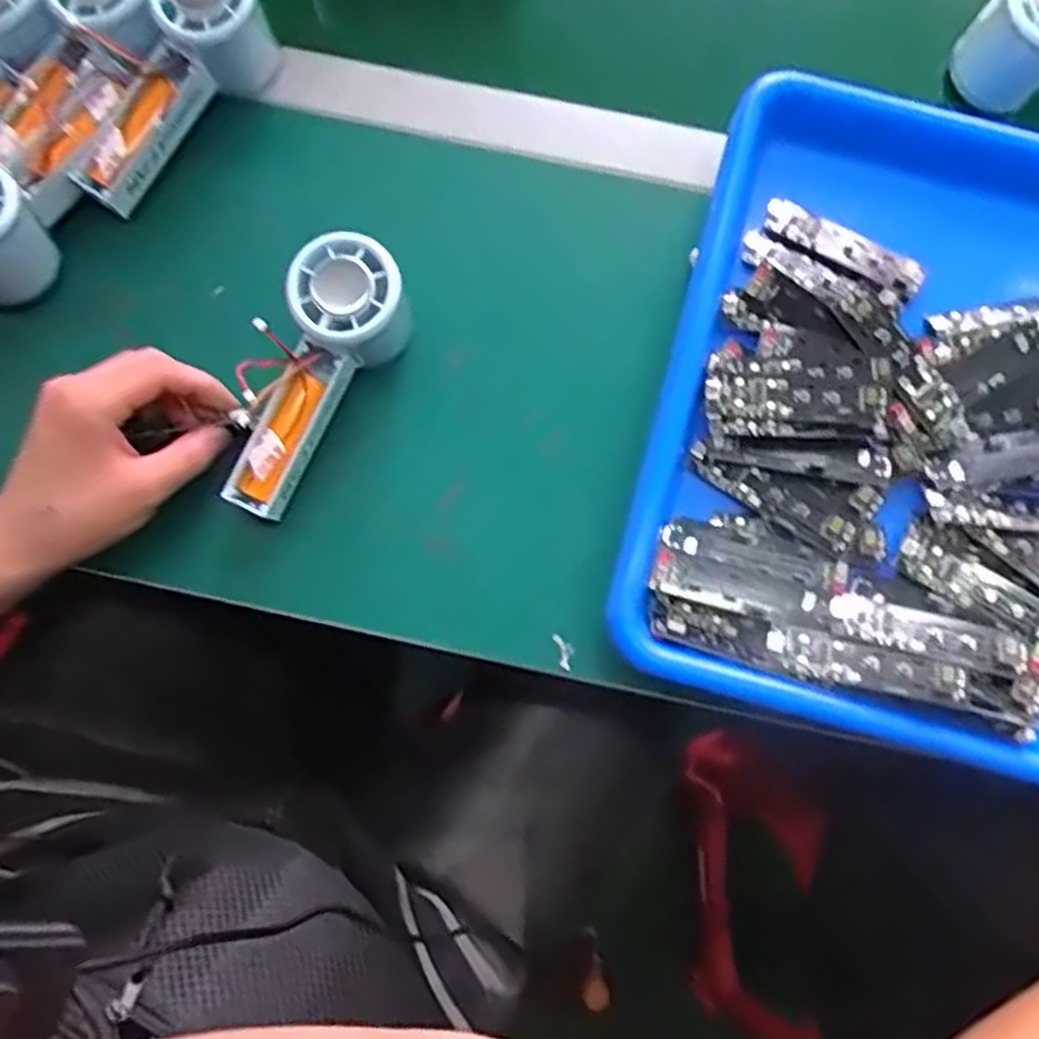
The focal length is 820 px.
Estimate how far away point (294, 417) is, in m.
0.412
